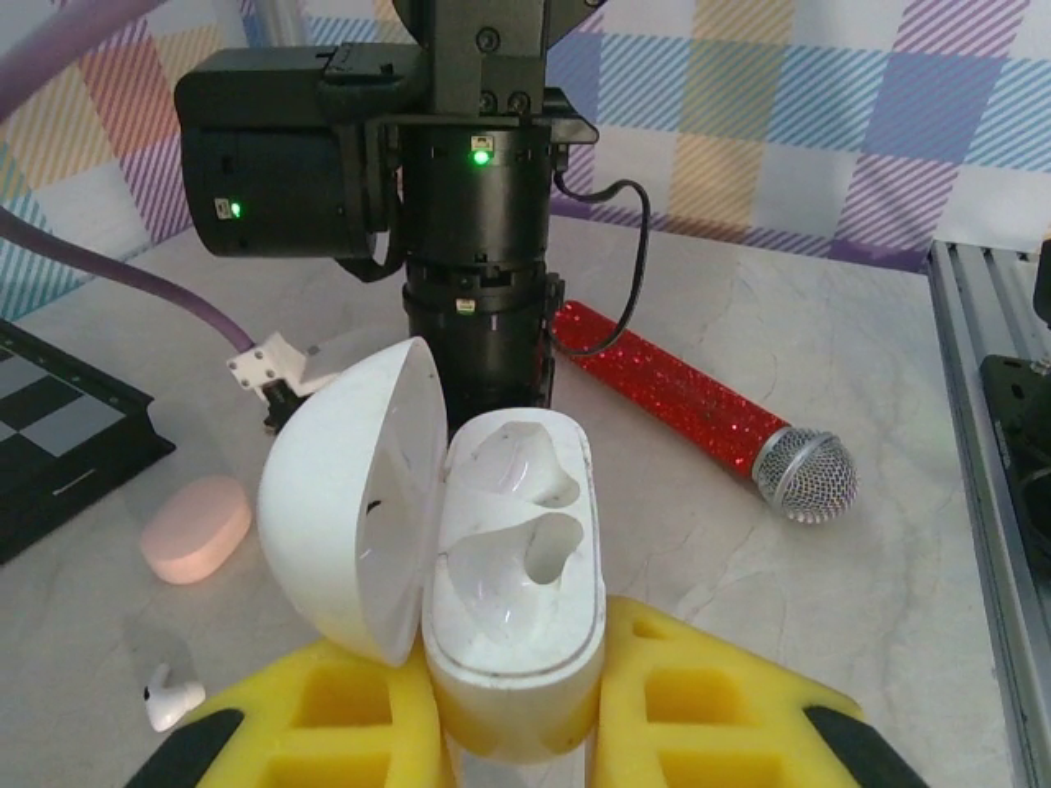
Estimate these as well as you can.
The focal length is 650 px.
If objects are stored in an array ordered by image column, with index 0 at the left, which gets the last index: the microphone at (800, 468) or the white earbud at (169, 705)? -> the microphone
Which edge of the image, left or right, should be trimmed inward to remove the white earbud at (169, 705) while keeping the microphone at (800, 468)? -> left
